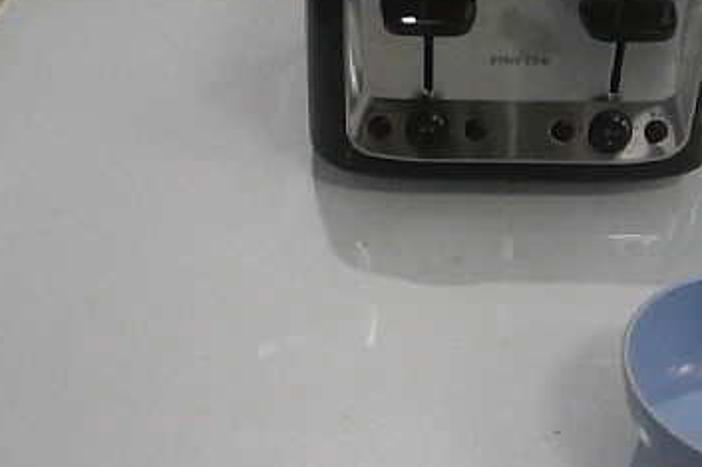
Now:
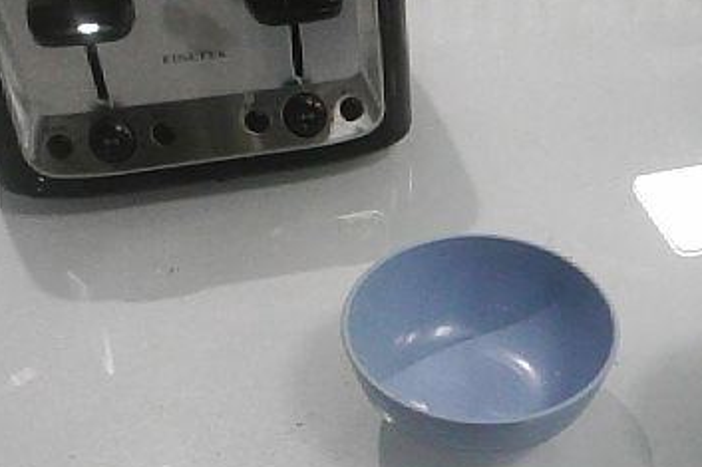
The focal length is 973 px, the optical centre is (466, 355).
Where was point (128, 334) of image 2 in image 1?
[408, 313]
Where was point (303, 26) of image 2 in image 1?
[629, 45]
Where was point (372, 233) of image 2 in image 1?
[652, 257]
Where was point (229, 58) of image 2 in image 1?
[551, 66]
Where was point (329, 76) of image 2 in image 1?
[642, 97]
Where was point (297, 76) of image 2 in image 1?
[610, 92]
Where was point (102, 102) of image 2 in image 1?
[426, 91]
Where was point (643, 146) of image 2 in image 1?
out of view
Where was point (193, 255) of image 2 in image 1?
[478, 248]
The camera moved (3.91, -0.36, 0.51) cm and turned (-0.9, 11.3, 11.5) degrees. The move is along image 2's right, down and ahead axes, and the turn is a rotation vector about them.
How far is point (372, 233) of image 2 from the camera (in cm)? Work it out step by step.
Same point in image 1: (652, 257)
Lens distortion: small
Corrected for the turn = (652, 257) rotated by (0.9, -11.3, -11.5) degrees = (435, 228)
Parallax in x = 435 - 372 = 63 px
Pixels from centre = 435 - 466 = -31 px
Depth = (focal length * move right - pixels from centre * move ahead) / parallax = (973 * 3.91 - (-31) * 0.51) / 63 = (3804.43 - (-15.81)) / 63 = 3820.24 / 63 = 60.6 cm
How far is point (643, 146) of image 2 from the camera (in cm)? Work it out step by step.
Same point in image 1: out of view, so can't triangulate
Estimated depth: about 69.1 cm
